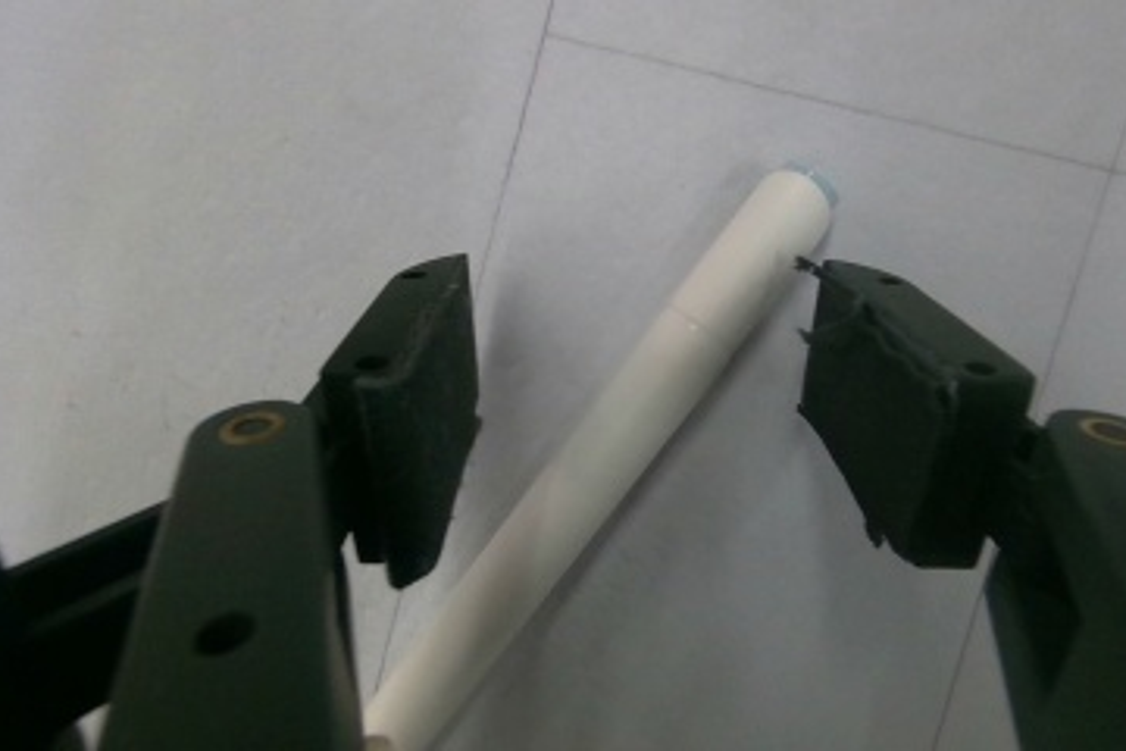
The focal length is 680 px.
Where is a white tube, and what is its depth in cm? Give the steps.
Position in the image: (727, 292)
Edges: (566, 442), (628, 490)
Span in the image = sqrt((628 - 566)**2 + (490 - 442)**2) = 78 px
True span ~ 1.2 cm
Distance from the camera = focal length * true span / span in the image = 680 * 1.2 / 78 = 10.5 cm
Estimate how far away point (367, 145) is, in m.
0.114
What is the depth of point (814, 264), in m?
0.106
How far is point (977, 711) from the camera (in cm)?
11.1
